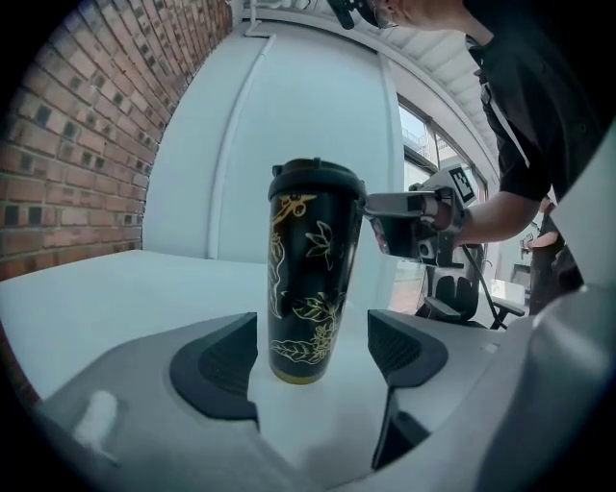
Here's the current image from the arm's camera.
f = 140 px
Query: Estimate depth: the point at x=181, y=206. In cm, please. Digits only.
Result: 50.7
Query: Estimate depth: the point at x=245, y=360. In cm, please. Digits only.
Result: 6.5
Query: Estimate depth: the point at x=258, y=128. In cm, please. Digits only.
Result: 56.2
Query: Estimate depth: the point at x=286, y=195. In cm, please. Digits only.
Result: 9.5
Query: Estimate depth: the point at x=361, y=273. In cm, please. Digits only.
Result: 74.7
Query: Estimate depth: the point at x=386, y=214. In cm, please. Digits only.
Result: 17.6
